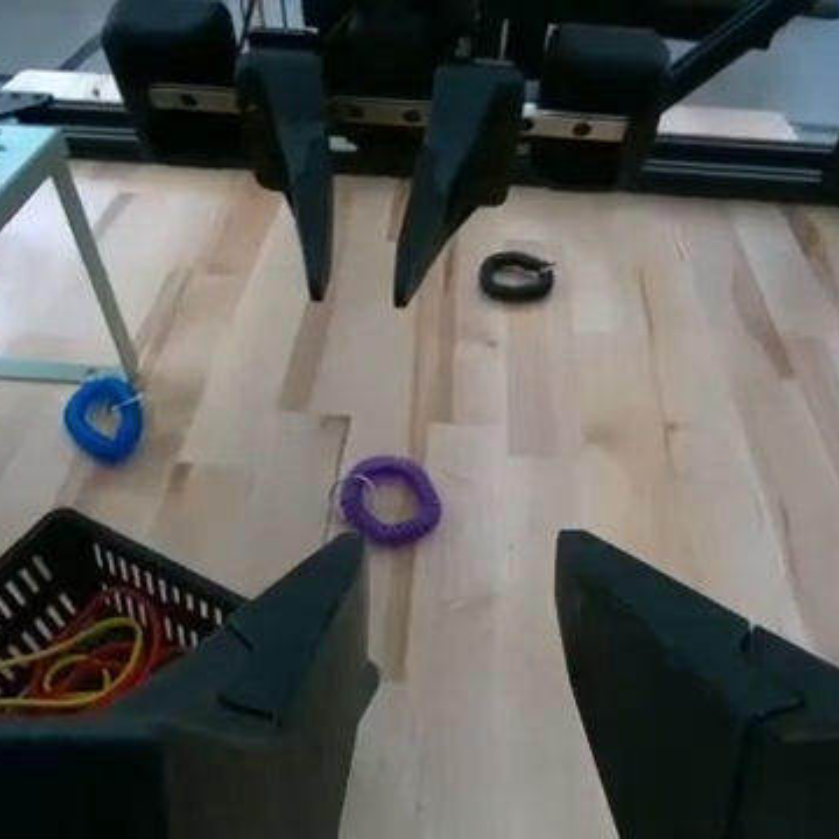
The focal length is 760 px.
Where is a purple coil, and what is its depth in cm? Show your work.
Position in the image: (385, 467)
Edge pixels: (348, 521), (430, 480)
Span in pixels = √((430 − 348)² + (521 − 480)²) = 92 px
True span ≈ 4.7 cm
Depth = focal length × true span / span in pixels = 760 × 4.7 / 92 = 38.8 cm
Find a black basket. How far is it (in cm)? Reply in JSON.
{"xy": [71, 560], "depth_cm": 31.2}
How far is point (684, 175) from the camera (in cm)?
60.8
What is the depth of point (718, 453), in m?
0.413
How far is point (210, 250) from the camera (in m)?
0.543
